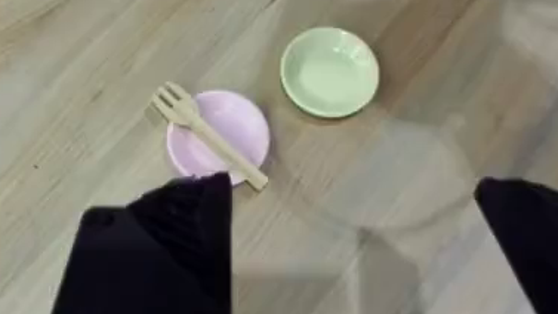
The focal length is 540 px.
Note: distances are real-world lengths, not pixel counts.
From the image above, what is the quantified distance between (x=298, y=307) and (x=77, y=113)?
0.23 meters

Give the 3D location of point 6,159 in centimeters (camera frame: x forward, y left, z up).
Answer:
(40.1, 21.1, -0.2)

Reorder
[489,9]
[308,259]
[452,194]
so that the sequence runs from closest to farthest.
[308,259]
[452,194]
[489,9]

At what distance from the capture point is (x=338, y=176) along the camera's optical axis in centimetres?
42.4

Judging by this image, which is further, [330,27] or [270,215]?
[330,27]

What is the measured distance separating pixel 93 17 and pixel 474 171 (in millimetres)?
335

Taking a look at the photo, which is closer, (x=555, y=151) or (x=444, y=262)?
(x=444, y=262)

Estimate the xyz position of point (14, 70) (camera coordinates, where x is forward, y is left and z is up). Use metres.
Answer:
(0.423, 0.216, 0.071)

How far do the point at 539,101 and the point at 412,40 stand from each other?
11.4 centimetres

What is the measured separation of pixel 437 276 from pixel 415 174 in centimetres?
7.8

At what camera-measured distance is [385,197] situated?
42.3 centimetres

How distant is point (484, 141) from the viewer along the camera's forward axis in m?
0.45

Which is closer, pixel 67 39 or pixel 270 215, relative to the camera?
pixel 270 215

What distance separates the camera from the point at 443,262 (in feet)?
1.35

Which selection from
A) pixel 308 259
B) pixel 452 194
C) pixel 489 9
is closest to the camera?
pixel 308 259

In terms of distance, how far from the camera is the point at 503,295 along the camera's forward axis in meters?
0.41

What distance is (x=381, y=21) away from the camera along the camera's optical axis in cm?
46.9

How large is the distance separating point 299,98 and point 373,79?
63 mm

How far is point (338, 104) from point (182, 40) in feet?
0.46

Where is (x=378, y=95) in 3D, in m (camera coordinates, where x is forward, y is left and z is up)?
(0.448, -0.080, 0.050)

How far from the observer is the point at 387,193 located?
42.4 cm

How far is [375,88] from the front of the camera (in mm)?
438

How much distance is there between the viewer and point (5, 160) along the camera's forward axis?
40.1cm
